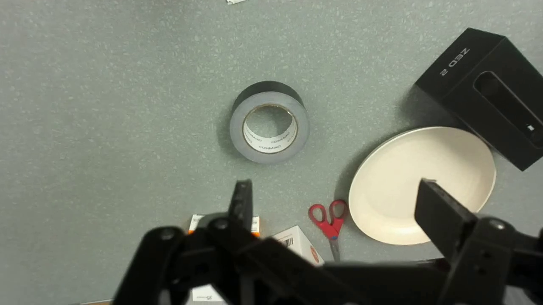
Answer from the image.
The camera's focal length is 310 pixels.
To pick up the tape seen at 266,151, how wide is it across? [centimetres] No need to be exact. 12
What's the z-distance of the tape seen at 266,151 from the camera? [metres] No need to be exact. 0.49
